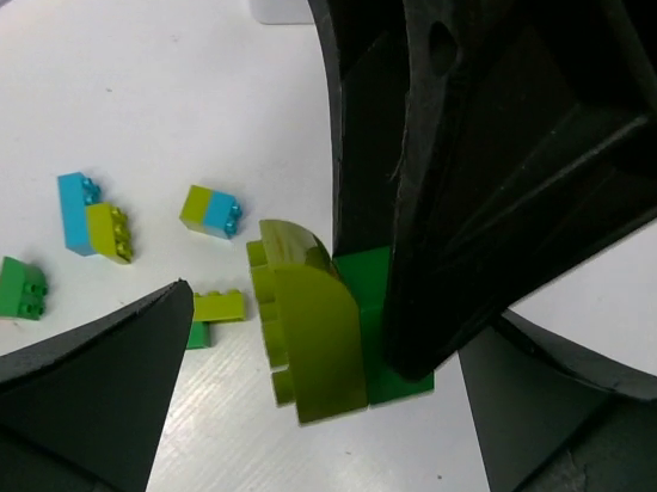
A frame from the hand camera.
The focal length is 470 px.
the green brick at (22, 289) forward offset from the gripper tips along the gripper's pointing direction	114 mm
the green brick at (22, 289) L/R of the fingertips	left
